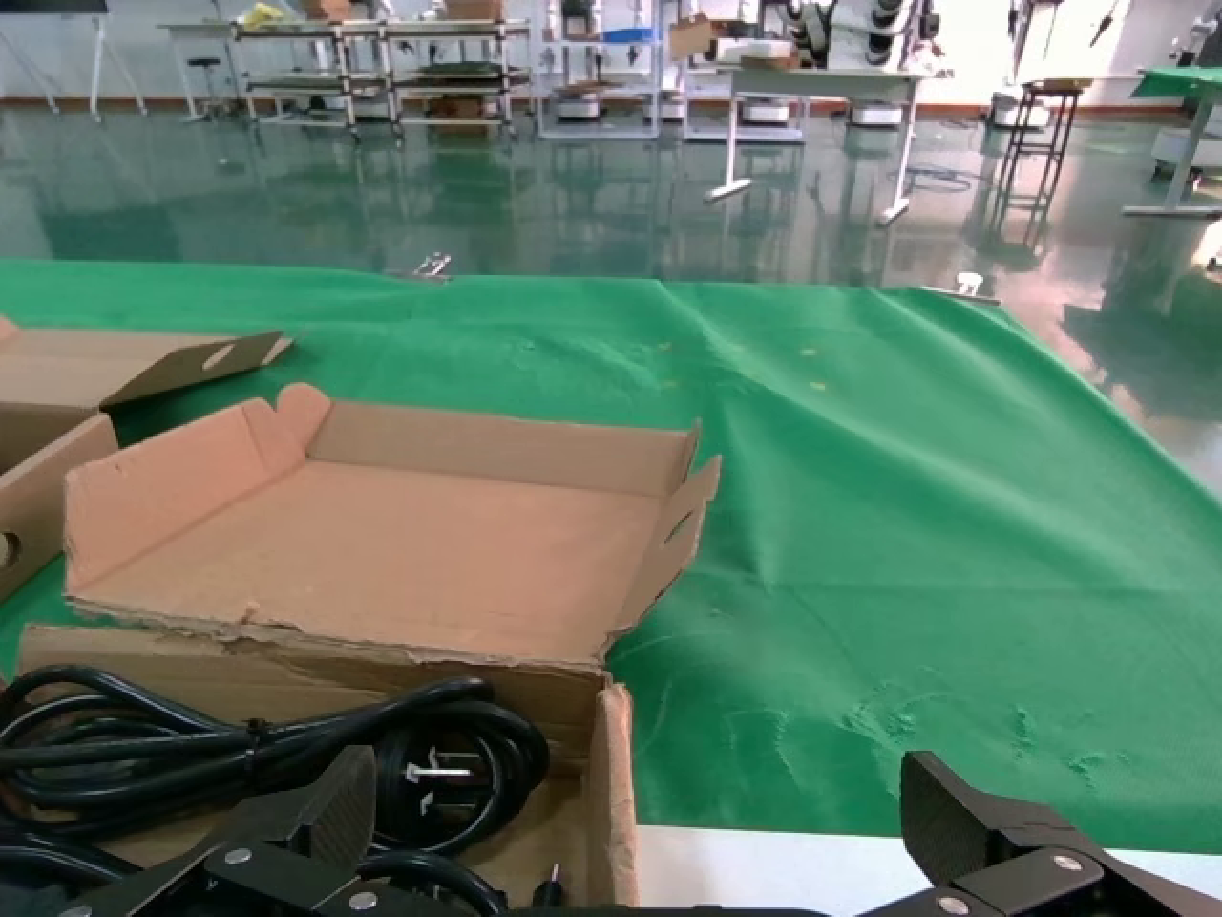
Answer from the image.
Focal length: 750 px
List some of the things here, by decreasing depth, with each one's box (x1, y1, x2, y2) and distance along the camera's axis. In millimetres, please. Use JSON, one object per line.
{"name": "metal shelf cart", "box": [535, 0, 664, 139], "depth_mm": 4506}
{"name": "wooden stool", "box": [1002, 78, 1092, 187], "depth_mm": 3160}
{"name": "open cardboard box", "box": [668, 13, 714, 61], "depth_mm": 3018}
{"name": "white folding table", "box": [705, 67, 924, 225], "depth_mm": 2726}
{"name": "open cardboard box", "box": [0, 317, 288, 600], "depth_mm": 526}
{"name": "green tablecloth", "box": [0, 262, 1222, 850], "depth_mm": 392}
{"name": "open cardboard box", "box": [21, 386, 720, 906], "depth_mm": 349}
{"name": "black power cable", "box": [0, 667, 550, 913], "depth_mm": 252}
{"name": "black power cable", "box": [0, 831, 139, 890], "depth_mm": 227}

